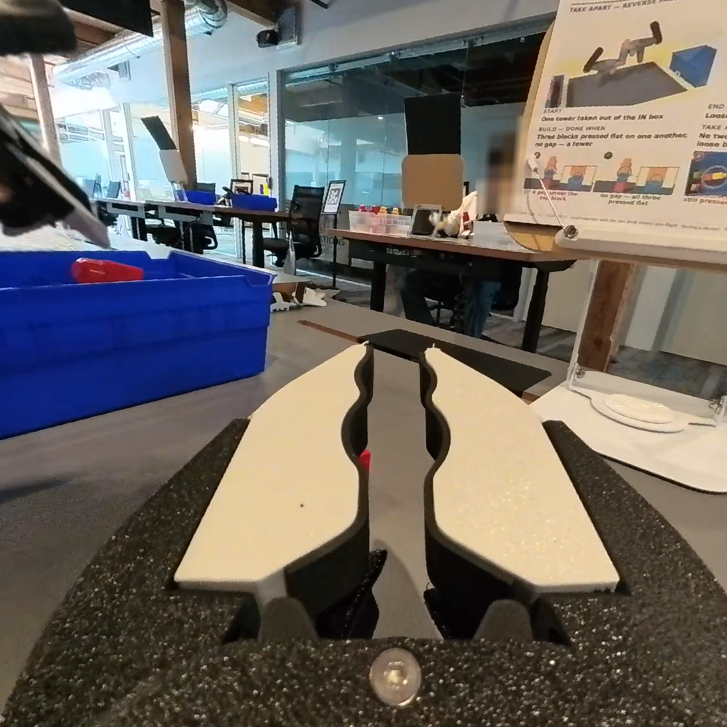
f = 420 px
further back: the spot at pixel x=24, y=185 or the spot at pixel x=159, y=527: spot at pixel x=24, y=185
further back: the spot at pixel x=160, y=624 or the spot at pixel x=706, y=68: spot at pixel x=706, y=68
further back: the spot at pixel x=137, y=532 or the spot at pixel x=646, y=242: spot at pixel x=646, y=242
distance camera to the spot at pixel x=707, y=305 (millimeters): 3003
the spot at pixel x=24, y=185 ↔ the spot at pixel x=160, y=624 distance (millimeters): 397
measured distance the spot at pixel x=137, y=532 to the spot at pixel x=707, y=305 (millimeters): 3963
